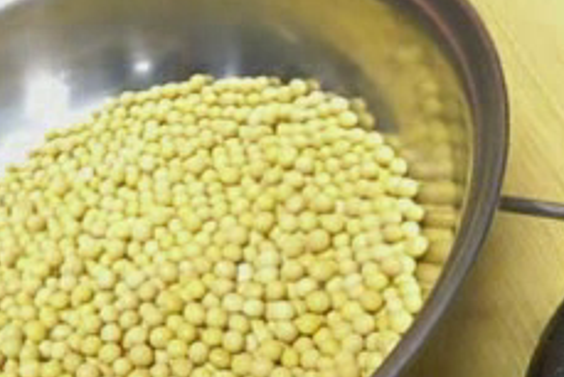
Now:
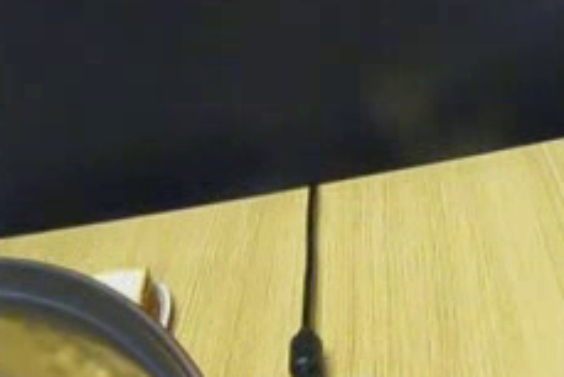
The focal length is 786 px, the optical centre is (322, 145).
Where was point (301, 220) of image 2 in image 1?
out of view
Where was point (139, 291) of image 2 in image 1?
out of view
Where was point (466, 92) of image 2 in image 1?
out of view
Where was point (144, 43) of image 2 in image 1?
out of view
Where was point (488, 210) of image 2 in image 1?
out of view
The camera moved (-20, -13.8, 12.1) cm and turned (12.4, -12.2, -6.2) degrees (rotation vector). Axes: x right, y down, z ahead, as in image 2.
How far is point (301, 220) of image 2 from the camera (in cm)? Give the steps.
Same point in image 1: out of view, so can't triangulate
Estimated depth ≈ 57.2 cm
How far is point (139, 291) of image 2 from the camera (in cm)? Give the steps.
Same point in image 1: out of view, so can't triangulate
Estimated depth ≈ 47.1 cm
